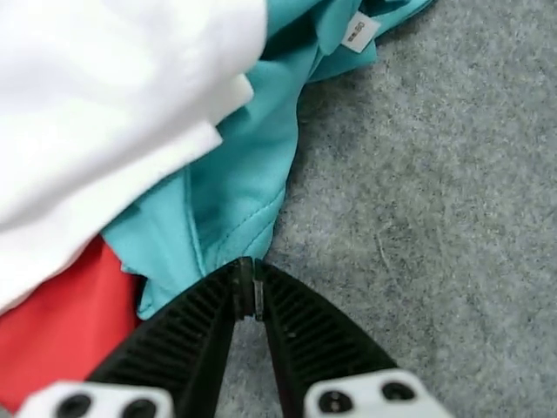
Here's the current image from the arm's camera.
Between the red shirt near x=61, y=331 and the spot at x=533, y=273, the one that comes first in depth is the red shirt near x=61, y=331.
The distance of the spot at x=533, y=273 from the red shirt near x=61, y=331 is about 0.204 m.
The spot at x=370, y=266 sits 0.172 m from the camera.
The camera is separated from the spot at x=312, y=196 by 0.171 m.
